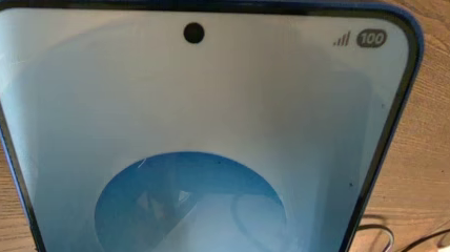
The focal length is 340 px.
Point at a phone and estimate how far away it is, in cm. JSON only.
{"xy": [198, 111], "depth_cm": 6.1}
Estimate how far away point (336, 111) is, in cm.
6.0
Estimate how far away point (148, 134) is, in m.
0.06
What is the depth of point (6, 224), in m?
0.15
